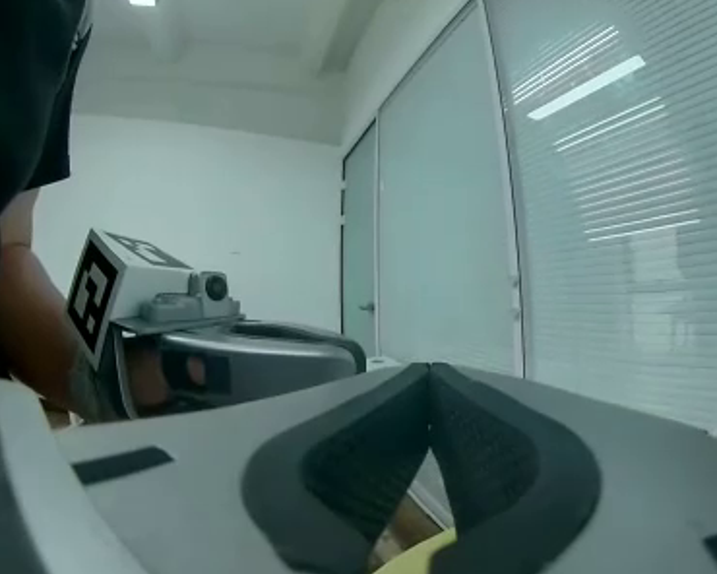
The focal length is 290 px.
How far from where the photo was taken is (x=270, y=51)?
2.376 meters

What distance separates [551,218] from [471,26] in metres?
0.909

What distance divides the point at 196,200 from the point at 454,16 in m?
2.325

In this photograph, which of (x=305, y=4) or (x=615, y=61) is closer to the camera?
(x=615, y=61)

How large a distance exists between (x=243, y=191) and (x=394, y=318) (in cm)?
175.9

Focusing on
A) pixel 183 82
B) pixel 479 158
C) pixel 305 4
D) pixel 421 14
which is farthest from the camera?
pixel 183 82

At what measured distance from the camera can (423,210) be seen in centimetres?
125.3

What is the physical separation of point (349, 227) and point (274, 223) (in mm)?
672

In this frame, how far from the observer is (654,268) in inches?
16.26

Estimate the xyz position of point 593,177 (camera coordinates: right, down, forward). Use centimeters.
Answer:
(55.3, -23.9, 51.2)

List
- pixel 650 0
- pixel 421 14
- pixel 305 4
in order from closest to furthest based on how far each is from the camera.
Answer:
pixel 650 0
pixel 421 14
pixel 305 4

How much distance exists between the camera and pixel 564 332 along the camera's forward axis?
2.117 ft

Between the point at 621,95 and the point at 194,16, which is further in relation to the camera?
the point at 194,16

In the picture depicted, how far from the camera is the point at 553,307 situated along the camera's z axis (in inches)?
26.54

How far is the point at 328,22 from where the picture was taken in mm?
1905

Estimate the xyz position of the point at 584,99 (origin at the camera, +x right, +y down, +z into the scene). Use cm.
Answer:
(55.6, -45.3, 48.7)

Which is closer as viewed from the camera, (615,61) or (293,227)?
(615,61)

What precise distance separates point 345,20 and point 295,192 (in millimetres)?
1671

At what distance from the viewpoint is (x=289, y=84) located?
248.7 cm

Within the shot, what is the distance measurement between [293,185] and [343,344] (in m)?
2.641

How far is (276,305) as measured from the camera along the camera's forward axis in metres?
2.581

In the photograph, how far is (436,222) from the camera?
3.788 feet

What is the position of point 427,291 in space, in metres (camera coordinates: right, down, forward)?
(0.293, 0.027, 1.253)
